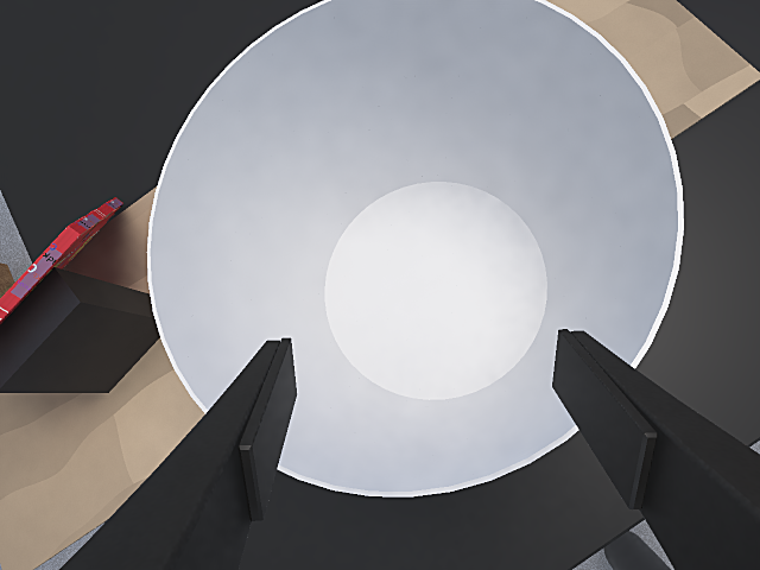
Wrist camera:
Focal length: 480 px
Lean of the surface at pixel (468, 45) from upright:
5 deg
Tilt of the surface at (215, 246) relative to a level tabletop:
82 deg
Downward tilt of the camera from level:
71 deg
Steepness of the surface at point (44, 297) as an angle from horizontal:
0 deg
